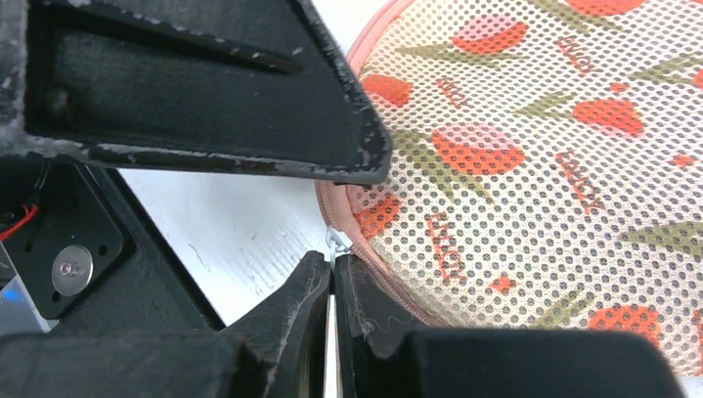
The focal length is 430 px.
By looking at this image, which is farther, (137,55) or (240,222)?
(240,222)

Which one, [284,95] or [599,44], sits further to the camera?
[599,44]

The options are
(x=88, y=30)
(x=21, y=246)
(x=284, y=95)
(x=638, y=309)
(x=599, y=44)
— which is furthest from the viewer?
(x=21, y=246)

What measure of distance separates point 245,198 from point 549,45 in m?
0.165

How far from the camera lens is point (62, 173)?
0.265m

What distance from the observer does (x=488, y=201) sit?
131 millimetres

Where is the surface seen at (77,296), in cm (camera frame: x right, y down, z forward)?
(-16.1, 5.8, 24.2)

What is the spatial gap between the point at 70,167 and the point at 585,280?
0.945ft

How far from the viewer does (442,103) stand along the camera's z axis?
6.01 inches

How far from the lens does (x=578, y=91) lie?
0.152 meters

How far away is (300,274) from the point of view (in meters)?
0.117

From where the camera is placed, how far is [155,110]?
8.4 centimetres

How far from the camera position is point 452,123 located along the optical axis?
0.480 ft

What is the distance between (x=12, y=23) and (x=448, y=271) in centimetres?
11.2

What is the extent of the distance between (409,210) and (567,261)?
4.8 cm

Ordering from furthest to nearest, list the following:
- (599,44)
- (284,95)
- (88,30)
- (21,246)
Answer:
1. (21,246)
2. (599,44)
3. (284,95)
4. (88,30)

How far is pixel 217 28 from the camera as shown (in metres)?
0.085

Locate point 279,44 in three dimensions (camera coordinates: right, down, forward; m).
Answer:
(-0.016, -0.034, 0.093)

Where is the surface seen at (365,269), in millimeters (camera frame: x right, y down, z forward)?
(4, 20, 122)

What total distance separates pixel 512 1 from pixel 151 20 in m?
0.149

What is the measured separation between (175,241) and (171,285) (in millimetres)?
25

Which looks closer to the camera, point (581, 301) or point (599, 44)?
point (581, 301)

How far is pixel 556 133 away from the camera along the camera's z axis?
0.463 feet
